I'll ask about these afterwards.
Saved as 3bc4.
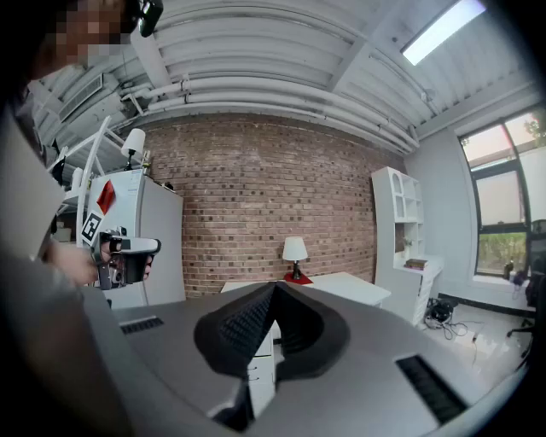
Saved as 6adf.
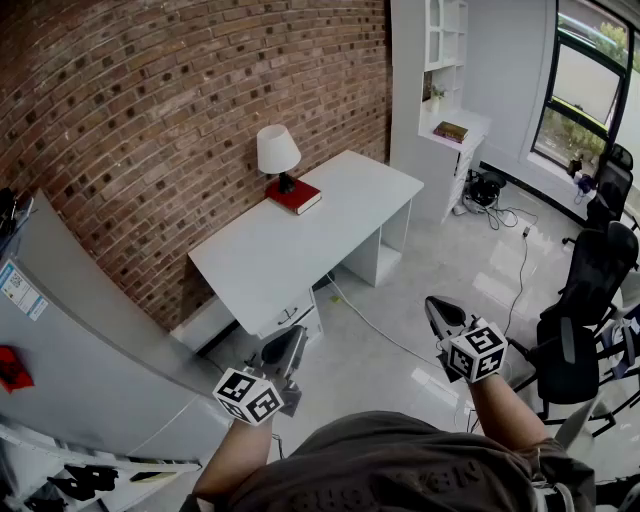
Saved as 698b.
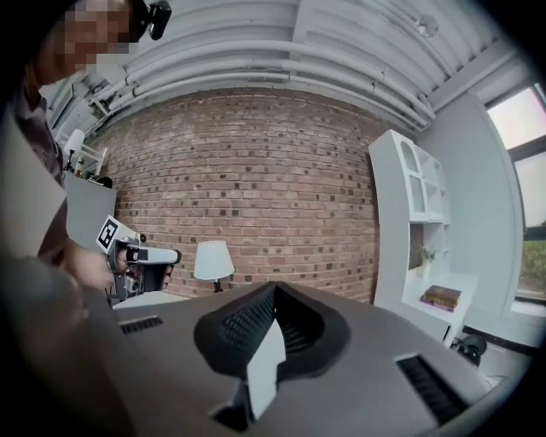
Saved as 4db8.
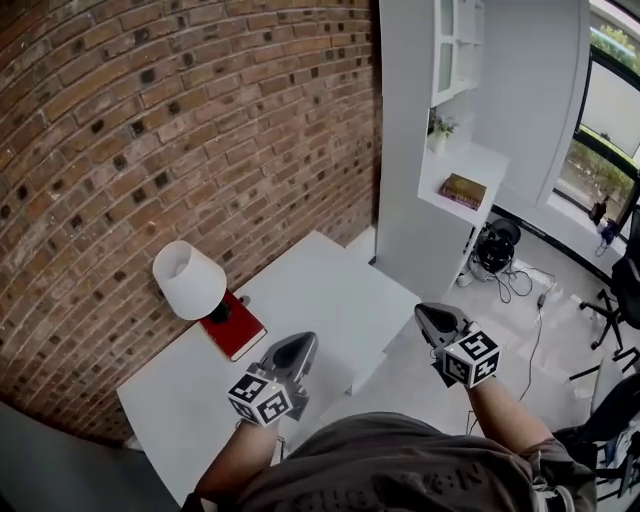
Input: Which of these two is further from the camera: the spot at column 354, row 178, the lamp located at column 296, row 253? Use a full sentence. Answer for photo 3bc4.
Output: When the spot at column 354, row 178 and the lamp located at column 296, row 253 are compared by camera distance, the farther is the spot at column 354, row 178.
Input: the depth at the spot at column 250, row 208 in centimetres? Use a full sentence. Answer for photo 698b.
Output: The spot at column 250, row 208 sits 80.5 cm from the camera.
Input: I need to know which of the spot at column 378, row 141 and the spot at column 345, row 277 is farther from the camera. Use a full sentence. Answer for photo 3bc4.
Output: Of the pair the spot at column 378, row 141 and the spot at column 345, row 277, the one farther out is the spot at column 378, row 141.
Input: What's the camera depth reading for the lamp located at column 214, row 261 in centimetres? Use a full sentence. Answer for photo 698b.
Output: The depth at the lamp located at column 214, row 261 is 58.3 cm.
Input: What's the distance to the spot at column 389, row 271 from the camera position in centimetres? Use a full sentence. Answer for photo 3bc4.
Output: The range from the camera to the spot at column 389, row 271 is 112.7 cm.
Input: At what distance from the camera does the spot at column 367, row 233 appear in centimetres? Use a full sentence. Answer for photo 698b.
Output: The camera is separated from the spot at column 367, row 233 by 86.9 cm.
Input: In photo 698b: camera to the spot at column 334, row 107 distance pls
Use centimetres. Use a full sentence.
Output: Seen from the camera, the spot at column 334, row 107 lies at a depth of 96.7 cm.
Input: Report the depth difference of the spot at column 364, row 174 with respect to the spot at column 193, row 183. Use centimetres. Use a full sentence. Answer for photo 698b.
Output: Relative to the camera, the spot at column 364, row 174 is deeper than the spot at column 193, row 183 by 13.4 cm.
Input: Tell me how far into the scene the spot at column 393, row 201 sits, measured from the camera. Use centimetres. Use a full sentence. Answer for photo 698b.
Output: The distance between the lens and the spot at column 393, row 201 is 67.9 cm.
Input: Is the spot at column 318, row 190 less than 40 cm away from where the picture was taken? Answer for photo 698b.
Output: no
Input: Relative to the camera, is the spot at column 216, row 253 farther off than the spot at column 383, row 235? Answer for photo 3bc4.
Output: no
